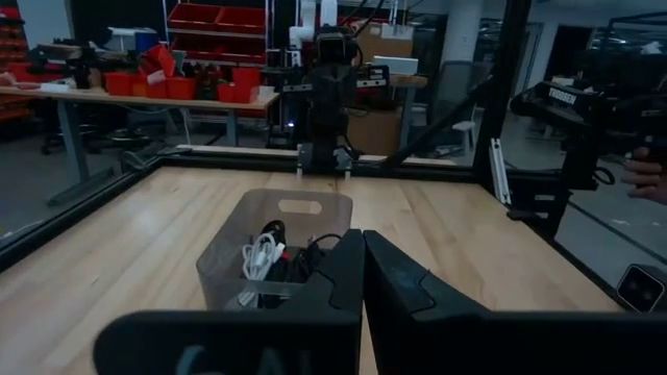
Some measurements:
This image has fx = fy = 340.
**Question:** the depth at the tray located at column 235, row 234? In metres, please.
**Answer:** About 0.393 metres from the camera.

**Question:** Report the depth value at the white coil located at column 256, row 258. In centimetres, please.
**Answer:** Roughly 37.5 centimetres from the viewpoint.

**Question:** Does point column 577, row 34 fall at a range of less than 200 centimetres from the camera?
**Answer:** Nope.

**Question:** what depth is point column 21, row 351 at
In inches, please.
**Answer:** Around 11.4 inches.

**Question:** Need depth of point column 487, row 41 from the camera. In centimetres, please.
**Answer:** Maybe 459.6 centimetres.

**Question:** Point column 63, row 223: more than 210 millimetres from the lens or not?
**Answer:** Yep.

